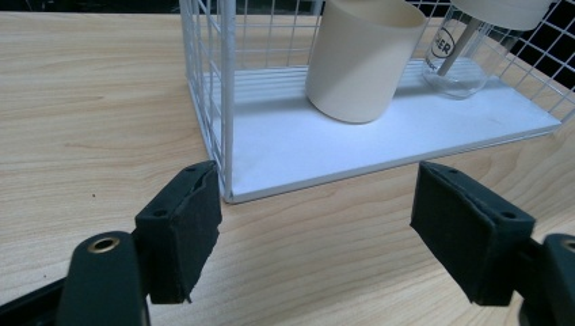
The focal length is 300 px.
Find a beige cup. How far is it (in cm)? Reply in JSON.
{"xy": [370, 29], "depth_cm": 21.0}
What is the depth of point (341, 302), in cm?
18.2
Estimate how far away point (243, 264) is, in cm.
18.8
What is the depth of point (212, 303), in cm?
17.0
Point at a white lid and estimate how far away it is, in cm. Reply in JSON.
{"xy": [516, 15], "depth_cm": 25.8}
